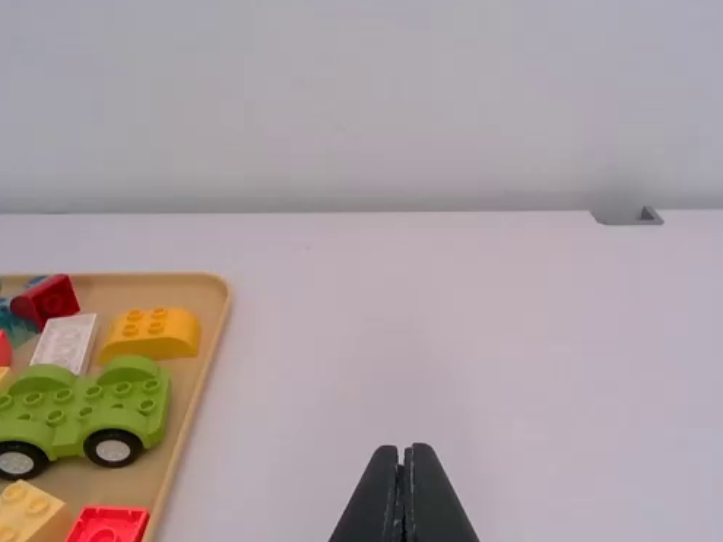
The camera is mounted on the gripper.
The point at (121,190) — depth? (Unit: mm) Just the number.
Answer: 583
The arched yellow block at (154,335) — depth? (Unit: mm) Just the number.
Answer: 383
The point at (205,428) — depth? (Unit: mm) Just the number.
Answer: 342
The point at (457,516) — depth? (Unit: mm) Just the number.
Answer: 67
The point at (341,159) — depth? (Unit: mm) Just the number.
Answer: 565
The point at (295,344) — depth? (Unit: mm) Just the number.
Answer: 404
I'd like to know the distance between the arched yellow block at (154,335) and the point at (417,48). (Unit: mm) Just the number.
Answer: 331
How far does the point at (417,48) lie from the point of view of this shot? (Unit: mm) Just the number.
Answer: 510
